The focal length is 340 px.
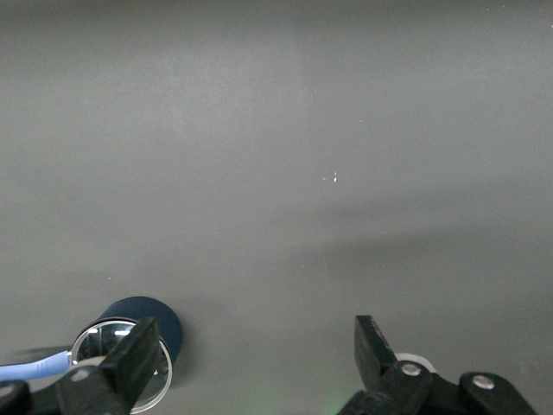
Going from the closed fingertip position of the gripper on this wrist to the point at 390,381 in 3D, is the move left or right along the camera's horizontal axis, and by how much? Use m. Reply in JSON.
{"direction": "right", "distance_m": 0.044}

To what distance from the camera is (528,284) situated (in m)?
0.61

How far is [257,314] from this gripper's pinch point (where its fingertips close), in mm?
482

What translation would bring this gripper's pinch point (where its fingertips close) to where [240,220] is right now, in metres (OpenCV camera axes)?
(-0.057, -0.047, 0.421)

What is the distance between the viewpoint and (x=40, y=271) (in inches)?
23.98

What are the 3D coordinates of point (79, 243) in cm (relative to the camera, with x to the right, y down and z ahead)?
(-36.0, 5.8, 59.7)

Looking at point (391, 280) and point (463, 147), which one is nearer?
point (463, 147)

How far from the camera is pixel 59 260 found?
1.982 ft

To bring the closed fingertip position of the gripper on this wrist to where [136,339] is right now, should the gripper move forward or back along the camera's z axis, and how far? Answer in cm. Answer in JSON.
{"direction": "back", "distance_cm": 3.5}

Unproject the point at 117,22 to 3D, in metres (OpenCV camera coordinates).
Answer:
(-0.250, -0.291, 0.513)

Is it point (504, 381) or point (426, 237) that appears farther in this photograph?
point (426, 237)

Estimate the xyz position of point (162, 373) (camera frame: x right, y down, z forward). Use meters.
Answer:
(-0.198, 0.275, 0.566)

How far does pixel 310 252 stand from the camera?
598 millimetres

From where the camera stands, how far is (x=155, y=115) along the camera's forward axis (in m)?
0.55

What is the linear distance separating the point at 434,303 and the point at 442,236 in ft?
0.43

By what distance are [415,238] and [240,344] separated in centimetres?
38.1

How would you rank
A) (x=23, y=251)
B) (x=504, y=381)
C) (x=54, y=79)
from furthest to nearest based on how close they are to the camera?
(x=23, y=251)
(x=54, y=79)
(x=504, y=381)

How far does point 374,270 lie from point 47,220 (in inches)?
23.24

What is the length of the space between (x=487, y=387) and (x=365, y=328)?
4.9cm

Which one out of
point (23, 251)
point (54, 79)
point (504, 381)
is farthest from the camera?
point (23, 251)

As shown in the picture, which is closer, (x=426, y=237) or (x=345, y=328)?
(x=426, y=237)

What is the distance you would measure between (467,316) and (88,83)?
0.78 m

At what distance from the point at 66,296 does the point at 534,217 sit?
859 millimetres

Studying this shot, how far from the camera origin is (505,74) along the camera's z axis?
20.71 inches

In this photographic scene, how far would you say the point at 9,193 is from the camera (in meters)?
0.58

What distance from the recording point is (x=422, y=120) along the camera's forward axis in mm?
544

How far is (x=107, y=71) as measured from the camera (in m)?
0.53
